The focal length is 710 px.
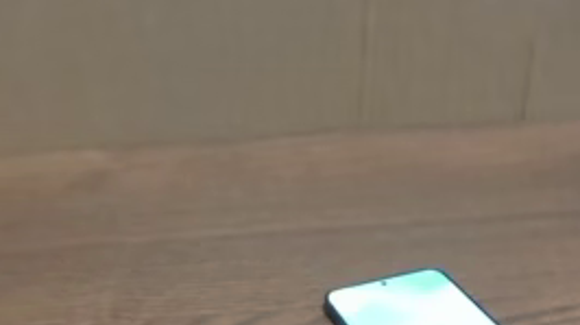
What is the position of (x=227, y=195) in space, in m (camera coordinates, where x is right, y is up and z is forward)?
(-0.047, -0.025, 0.526)

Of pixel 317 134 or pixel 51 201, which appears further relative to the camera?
pixel 317 134

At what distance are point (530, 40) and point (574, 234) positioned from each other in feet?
0.699

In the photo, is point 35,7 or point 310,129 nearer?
point 35,7

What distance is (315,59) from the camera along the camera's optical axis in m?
0.609

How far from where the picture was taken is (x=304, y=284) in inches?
16.67

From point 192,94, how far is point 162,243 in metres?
0.177

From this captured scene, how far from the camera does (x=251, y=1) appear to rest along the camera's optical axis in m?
0.583

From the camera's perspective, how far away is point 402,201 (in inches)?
20.52

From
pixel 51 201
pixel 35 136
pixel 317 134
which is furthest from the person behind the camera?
pixel 317 134

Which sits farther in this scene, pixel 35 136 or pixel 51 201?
pixel 35 136

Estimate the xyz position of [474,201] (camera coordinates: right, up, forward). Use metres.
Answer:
(0.129, -0.029, 0.522)

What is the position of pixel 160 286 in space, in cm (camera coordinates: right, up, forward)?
(-7.9, -7.5, 41.7)

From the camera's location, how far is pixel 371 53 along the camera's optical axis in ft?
2.021

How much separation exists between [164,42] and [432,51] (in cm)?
22.4

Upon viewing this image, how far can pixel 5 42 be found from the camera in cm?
55.8

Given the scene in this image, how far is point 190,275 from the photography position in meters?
0.428

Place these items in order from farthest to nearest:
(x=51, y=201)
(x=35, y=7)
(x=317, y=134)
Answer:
1. (x=317, y=134)
2. (x=35, y=7)
3. (x=51, y=201)

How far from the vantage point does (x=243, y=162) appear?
0.578 metres

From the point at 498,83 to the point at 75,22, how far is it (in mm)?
361

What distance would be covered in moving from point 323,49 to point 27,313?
333mm

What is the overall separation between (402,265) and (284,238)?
3.07 inches

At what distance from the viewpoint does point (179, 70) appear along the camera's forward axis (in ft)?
1.945
